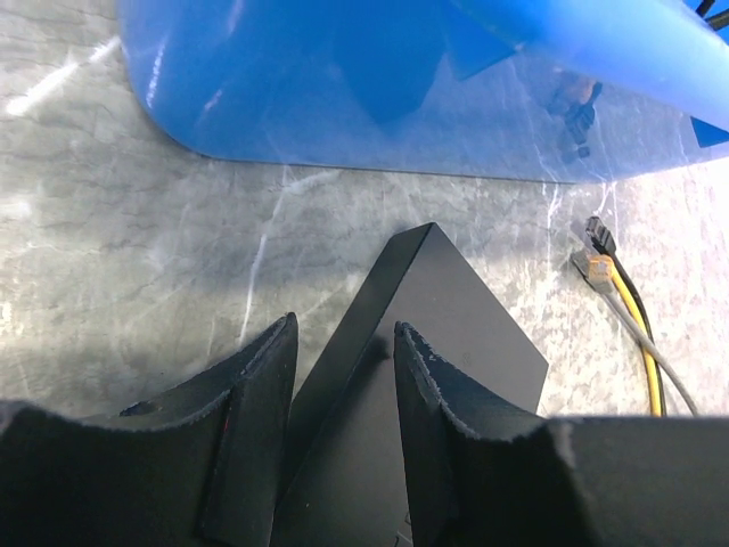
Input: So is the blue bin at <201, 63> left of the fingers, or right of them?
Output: left
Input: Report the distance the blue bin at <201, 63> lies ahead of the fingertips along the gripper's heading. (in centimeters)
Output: 1.6 cm
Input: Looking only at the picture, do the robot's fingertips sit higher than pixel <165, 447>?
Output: yes
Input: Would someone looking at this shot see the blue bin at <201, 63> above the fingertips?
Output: yes
